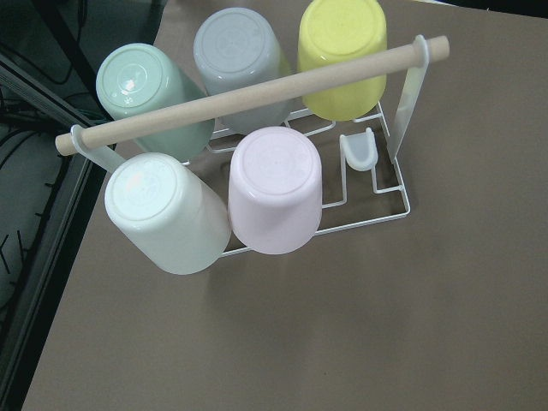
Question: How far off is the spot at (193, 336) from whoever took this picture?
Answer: 38.6 centimetres

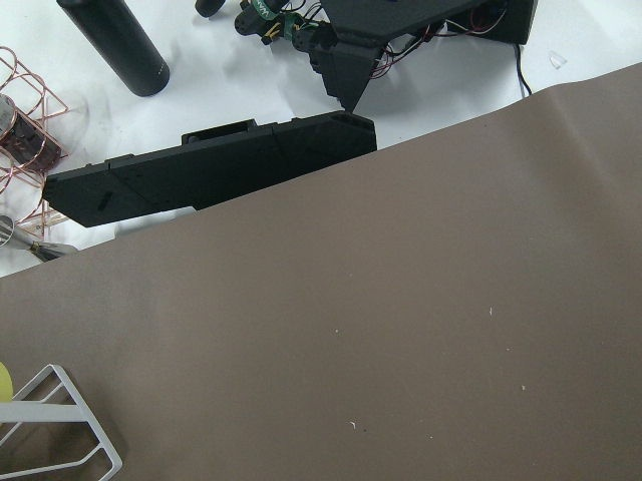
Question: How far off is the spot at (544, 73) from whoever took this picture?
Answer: 62.6 centimetres

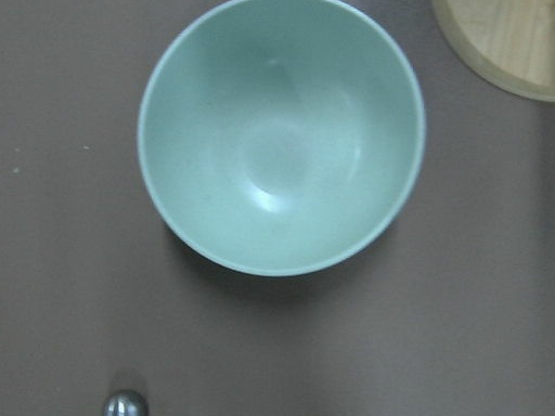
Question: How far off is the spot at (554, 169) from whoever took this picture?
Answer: 27.7 centimetres

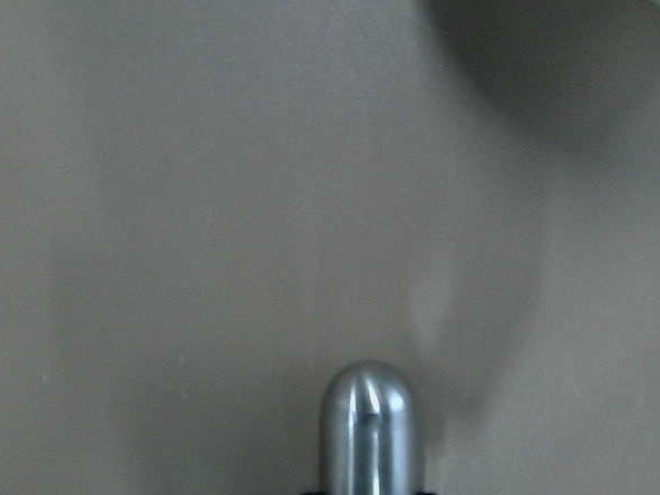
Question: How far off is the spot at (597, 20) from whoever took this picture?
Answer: 13.5 centimetres

